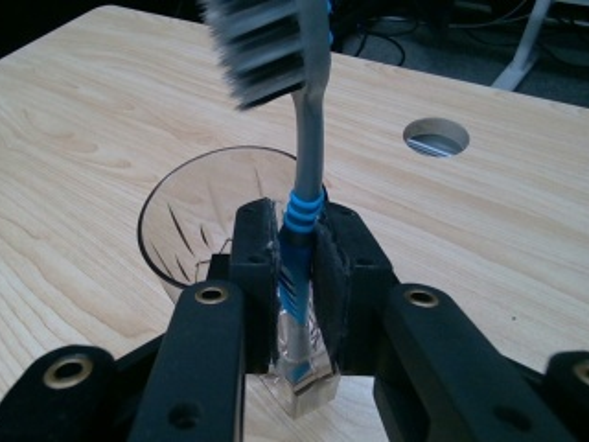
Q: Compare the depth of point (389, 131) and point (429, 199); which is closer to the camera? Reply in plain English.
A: Point (429, 199) sits closer.
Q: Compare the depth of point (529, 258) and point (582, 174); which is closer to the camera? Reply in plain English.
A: Point (529, 258) sits closer.
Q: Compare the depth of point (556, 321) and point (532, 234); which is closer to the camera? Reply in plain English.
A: Point (556, 321) sits closer.
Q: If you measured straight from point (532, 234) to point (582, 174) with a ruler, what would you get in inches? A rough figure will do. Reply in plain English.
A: Roughly 3 in in a straight line.
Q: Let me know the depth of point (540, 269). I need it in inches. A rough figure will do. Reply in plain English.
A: Roughly 10 in from the viewpoint.
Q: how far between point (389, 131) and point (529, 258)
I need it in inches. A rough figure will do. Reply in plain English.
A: Looks like 6 in.
